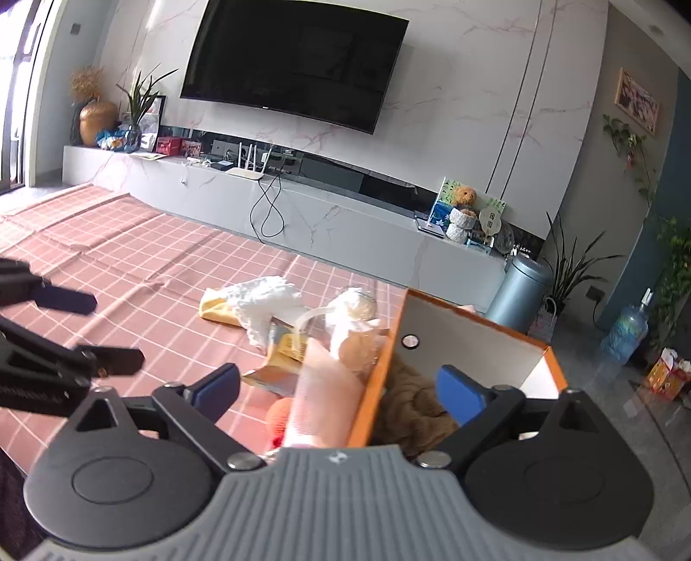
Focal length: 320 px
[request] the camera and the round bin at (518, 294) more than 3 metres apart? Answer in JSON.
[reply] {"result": false}
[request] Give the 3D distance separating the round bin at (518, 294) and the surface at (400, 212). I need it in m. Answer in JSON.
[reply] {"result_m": 0.78}
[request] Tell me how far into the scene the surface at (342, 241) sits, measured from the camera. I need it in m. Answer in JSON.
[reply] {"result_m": 1.64}
